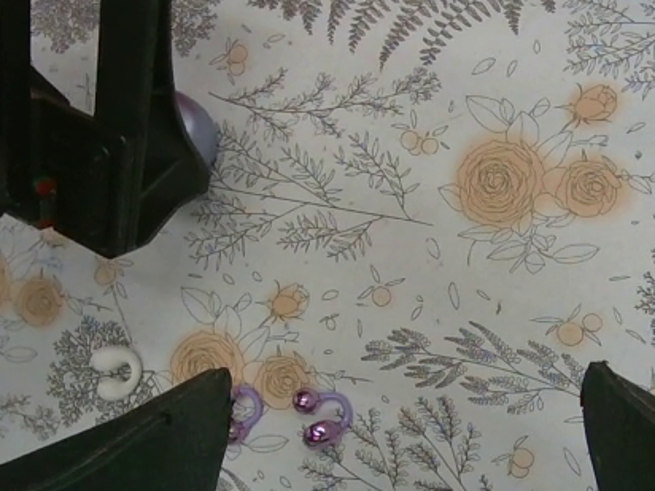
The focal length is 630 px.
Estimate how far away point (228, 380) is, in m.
0.146
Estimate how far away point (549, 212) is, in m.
0.288
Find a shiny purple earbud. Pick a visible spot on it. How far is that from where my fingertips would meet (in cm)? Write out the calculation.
Where the fingertips would meet: at (406, 383), depth ≈ 14.9 cm
Shiny purple earbud: at (255, 415), depth ≈ 30.5 cm
Forward = object depth - fingertip depth = 30.5 - 14.9 = 15.6 cm
Right of the fingertips ≈ -7.5 cm
Down from the fingertips ≈ 3.6 cm
Total distance = √(forward² + right² + down²) = √(15.6² + (-7.5)² + 3.6²) = 17.7 cm
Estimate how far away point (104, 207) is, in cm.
22.6
